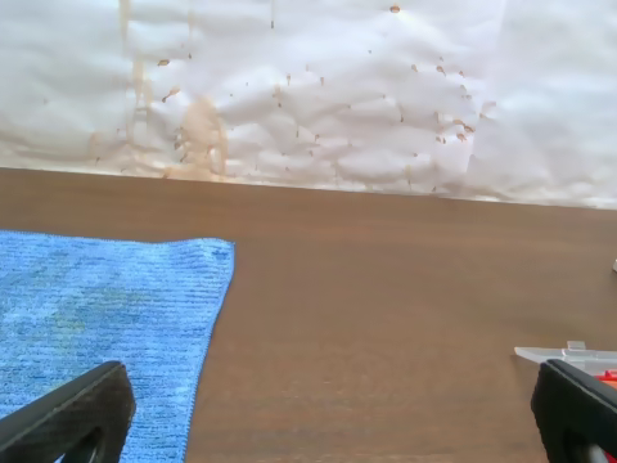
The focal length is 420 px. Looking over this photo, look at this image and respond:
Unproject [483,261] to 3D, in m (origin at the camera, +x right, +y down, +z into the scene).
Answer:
(0.208, 0.036, 0.487)

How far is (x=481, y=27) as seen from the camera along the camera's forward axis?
0.541 m

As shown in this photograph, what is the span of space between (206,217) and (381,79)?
0.981 ft

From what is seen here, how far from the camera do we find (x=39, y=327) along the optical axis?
0.335 meters

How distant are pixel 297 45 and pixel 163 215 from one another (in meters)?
0.279

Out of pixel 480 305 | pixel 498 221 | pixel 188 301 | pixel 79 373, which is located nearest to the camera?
pixel 79 373

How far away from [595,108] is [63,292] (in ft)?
2.351

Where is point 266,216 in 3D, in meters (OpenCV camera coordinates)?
(-0.053, -0.019, 0.538)

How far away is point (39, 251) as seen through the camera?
16.71 inches

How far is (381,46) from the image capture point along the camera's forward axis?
0.548 metres

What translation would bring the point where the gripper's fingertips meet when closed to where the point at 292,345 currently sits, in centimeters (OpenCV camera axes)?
(-1.7, 5.8, 24.9)

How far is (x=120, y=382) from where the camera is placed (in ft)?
0.319

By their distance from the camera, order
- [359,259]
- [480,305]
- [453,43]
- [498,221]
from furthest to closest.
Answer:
[498,221], [453,43], [359,259], [480,305]

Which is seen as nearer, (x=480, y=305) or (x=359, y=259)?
(x=480, y=305)

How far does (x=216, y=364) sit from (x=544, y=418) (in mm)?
271

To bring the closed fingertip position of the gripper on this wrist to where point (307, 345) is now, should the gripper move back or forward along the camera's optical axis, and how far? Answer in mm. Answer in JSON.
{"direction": "forward", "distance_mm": 250}

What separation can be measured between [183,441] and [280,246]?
0.251 meters

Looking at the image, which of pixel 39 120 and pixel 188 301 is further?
pixel 39 120

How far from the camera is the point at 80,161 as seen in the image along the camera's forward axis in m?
0.607

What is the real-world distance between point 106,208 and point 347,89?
34.9cm

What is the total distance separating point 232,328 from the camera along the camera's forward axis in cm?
35.6

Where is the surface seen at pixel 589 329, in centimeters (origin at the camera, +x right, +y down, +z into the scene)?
(27.4, 9.6, 39.4)

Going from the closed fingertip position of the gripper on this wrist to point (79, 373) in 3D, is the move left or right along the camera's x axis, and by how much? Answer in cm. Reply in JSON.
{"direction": "left", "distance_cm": 16.7}

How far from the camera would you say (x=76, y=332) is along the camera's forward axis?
33.4 cm

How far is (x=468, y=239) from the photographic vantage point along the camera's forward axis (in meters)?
0.532

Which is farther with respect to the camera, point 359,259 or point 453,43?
point 453,43

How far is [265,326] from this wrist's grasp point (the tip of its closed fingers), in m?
0.274
